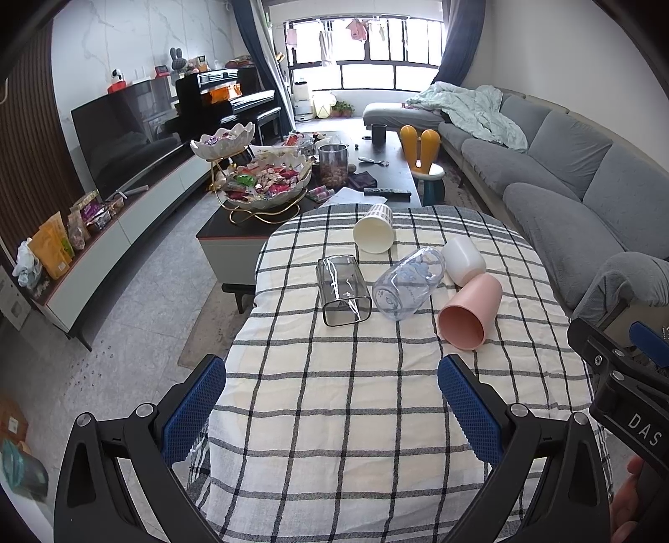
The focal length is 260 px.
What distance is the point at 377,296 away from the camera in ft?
1.137

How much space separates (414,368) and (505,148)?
5.855 ft

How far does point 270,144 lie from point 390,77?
2.739 m

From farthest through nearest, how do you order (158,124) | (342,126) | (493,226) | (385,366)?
1. (342,126)
2. (158,124)
3. (493,226)
4. (385,366)

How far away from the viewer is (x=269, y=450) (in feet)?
0.795

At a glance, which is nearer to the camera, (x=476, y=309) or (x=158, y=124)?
(x=476, y=309)

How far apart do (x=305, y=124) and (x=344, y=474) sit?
438.9cm

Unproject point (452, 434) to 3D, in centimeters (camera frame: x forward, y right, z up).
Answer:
(23.9, 14.1, -17.6)

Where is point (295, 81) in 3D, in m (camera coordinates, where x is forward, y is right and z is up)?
(3.533, -0.657, 3.638)

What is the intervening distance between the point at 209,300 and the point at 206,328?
0.501ft

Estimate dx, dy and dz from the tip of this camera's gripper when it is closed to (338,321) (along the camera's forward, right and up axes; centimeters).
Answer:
(23.5, 1.0, -2.0)

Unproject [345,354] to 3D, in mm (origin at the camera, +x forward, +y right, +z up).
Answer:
(329, 18, -93)

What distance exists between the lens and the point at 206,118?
1.781 m

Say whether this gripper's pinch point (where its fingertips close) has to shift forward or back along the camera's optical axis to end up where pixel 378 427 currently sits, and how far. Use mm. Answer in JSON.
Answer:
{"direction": "forward", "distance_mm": 128}

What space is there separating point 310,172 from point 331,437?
65.4 centimetres

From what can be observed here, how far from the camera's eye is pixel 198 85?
4.942 ft

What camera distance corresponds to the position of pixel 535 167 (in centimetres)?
108.5

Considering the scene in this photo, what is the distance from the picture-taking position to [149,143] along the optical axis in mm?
1471

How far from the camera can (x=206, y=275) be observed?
1.191 meters

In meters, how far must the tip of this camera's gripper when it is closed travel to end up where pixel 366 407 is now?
0.189

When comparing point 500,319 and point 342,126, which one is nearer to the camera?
point 500,319

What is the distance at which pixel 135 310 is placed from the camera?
1.053m

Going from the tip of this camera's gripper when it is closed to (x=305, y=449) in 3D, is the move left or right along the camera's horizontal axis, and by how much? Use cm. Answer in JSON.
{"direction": "left", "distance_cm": 2.9}

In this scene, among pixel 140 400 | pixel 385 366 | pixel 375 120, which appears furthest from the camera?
pixel 375 120

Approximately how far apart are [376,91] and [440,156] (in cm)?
268.0

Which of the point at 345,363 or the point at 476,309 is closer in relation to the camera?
the point at 476,309

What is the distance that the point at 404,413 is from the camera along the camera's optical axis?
0.874 ft
